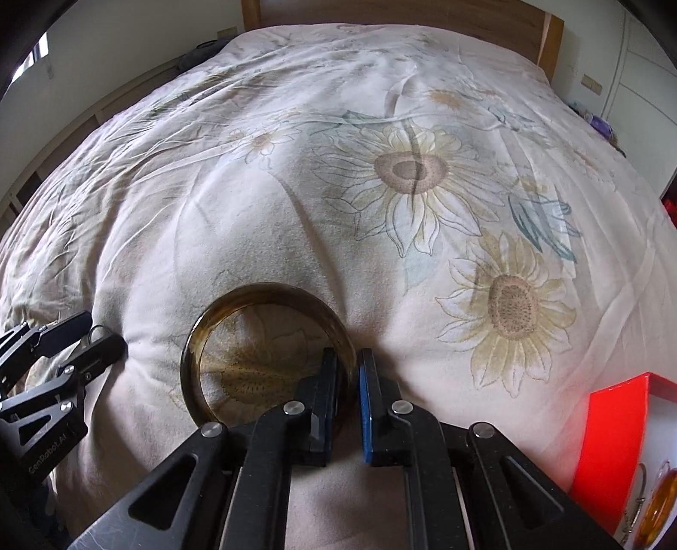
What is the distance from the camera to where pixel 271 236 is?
0.408ft

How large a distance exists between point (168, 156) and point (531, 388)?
0.306 metres

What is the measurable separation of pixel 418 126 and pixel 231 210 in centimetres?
18.0

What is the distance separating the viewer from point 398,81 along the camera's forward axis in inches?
12.18

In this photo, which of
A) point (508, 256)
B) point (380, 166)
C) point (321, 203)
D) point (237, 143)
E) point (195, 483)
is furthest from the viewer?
point (237, 143)

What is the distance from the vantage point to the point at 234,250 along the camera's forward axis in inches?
4.79

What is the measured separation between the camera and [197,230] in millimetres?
134

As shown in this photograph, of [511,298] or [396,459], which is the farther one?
[511,298]

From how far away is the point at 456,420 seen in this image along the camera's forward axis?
0.273 ft

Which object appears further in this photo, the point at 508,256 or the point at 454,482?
the point at 508,256

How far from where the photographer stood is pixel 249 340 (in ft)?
0.334

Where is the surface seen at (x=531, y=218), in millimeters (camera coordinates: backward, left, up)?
(-133, -122, 37)

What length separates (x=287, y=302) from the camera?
0.104 metres

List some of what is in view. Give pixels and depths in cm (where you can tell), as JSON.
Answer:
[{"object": "chain", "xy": [631, 511]}, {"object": "red box", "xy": [614, 433]}, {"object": "sunflower-print quilt", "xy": [298, 210], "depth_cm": 13.4}, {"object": "translucent brown bangle", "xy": [262, 292]}]

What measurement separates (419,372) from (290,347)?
0.172ft

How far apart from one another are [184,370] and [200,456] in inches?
1.91

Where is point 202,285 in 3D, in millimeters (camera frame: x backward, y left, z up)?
(-114, 65, -4)

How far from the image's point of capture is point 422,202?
144 mm
